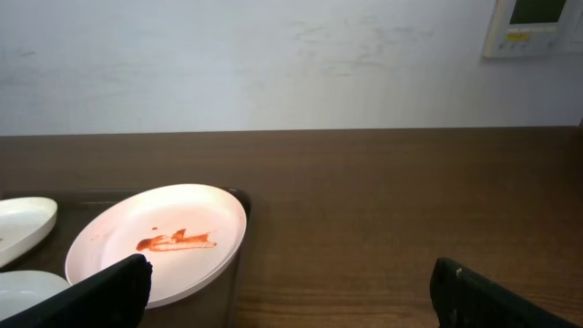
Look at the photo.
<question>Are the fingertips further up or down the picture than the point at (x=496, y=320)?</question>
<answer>In the picture, the fingertips appear further up.</answer>
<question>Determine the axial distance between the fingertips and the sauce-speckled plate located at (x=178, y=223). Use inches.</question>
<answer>Roughly 9.1 inches ahead of the tips.</answer>
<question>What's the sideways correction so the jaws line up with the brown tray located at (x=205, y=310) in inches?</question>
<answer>Maybe 3.0 inches to the left.</answer>
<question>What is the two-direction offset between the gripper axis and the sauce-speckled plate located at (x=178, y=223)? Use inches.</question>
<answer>It's 5.5 inches to the left and 5.9 inches down in the gripper's frame.</answer>
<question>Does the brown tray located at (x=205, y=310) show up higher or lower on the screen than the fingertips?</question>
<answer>In the photo, the brown tray located at (x=205, y=310) appears lower than the fingertips.</answer>
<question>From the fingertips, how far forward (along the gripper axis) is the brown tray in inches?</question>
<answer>Around 4.6 inches forward.</answer>
